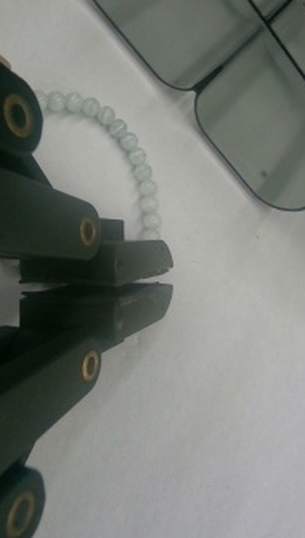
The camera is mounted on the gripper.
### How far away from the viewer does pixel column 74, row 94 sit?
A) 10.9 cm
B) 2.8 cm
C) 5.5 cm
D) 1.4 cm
A

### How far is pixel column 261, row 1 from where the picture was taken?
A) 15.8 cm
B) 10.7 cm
A

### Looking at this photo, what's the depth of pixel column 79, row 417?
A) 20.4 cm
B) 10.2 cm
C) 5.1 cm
B

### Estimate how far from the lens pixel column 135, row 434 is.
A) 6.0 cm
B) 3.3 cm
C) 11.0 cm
C

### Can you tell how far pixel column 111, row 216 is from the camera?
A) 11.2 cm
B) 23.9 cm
A

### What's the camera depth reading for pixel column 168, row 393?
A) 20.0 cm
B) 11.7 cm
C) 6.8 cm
B

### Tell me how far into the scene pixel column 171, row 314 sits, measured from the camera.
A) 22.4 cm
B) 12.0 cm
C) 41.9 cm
B

